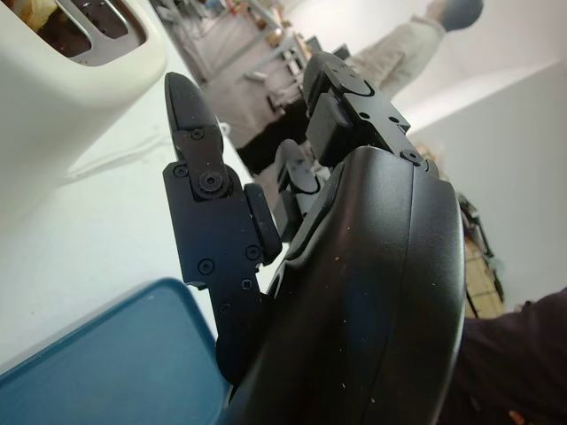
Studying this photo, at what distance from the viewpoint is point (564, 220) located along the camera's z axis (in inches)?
87.02

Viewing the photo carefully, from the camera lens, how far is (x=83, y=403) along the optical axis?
0.190m

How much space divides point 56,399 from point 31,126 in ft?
0.614

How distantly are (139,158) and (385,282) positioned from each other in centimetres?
36.1

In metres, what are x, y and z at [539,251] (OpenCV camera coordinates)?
(2.319, 0.386, 2.269)

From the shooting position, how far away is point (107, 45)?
0.121m

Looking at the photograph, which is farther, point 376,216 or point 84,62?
point 84,62

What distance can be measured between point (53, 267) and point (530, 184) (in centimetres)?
320.1

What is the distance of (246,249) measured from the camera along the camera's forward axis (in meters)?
0.073

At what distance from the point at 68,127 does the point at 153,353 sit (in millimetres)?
219

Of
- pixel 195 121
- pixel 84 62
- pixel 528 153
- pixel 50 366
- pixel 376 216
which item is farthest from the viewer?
pixel 528 153

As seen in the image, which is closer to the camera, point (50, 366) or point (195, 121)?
point (195, 121)

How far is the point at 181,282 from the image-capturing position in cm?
29.6

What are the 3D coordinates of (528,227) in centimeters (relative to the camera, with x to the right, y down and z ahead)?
(223.7, 17.0, 229.3)

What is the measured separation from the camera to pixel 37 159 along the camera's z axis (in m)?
0.131

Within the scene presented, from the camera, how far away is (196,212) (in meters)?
0.075

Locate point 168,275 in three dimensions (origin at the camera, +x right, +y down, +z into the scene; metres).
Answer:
(-0.118, 0.077, 0.300)

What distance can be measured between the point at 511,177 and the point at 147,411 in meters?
3.089

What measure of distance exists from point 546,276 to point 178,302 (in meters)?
3.195

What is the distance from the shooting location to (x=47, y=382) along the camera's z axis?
178 mm

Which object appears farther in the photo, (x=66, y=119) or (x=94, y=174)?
(x=94, y=174)

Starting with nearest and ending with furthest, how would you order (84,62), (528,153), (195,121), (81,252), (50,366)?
(195,121) → (84,62) → (50,366) → (81,252) → (528,153)

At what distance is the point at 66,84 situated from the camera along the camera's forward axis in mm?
100
